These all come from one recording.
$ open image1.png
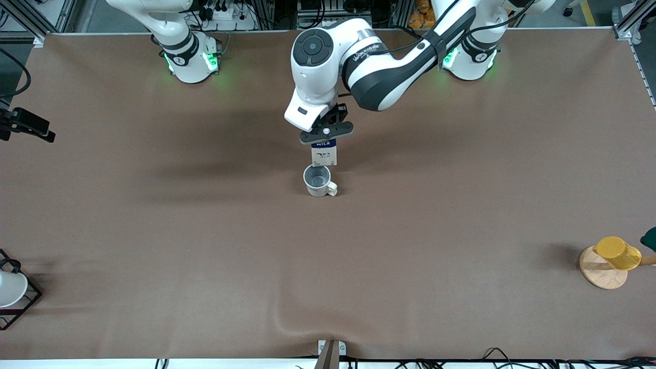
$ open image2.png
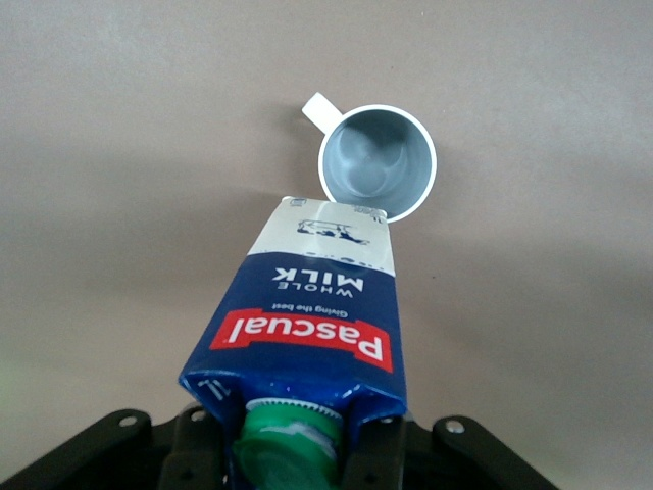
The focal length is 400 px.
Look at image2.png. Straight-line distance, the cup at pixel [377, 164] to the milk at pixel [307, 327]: 26.7 centimeters.
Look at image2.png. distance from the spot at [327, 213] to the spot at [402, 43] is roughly 22.2 centimeters
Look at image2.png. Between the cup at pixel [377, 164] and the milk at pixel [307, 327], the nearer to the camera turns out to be the milk.
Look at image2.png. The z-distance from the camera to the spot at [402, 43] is 33.9 centimeters.
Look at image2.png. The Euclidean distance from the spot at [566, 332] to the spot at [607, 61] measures 26.0 centimeters.
